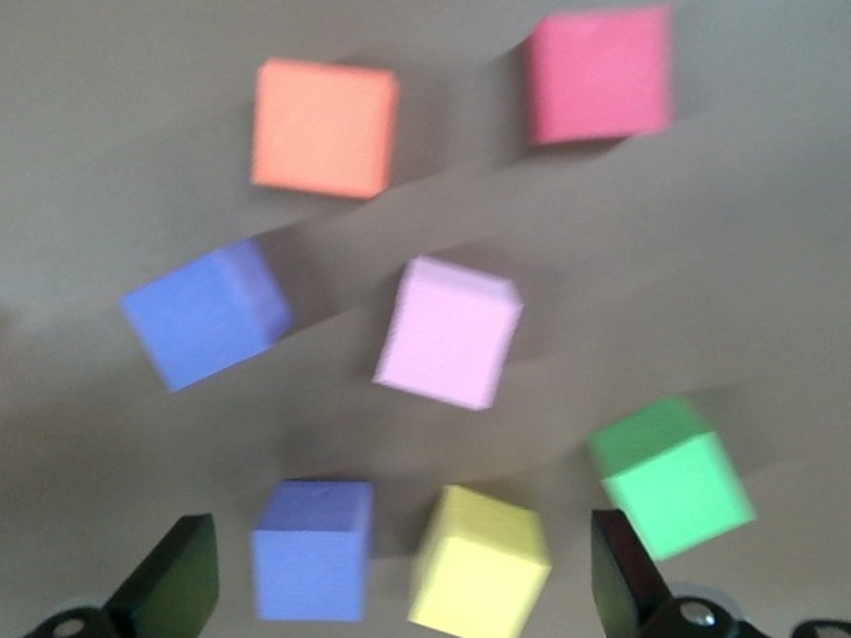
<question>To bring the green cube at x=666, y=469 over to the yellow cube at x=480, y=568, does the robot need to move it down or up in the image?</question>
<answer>down</answer>
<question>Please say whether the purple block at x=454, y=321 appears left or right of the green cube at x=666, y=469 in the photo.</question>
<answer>left</answer>
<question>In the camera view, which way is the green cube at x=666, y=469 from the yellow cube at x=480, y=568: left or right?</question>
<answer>right</answer>
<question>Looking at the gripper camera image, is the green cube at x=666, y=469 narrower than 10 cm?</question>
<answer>yes</answer>
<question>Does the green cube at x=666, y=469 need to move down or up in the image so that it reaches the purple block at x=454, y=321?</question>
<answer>up</answer>
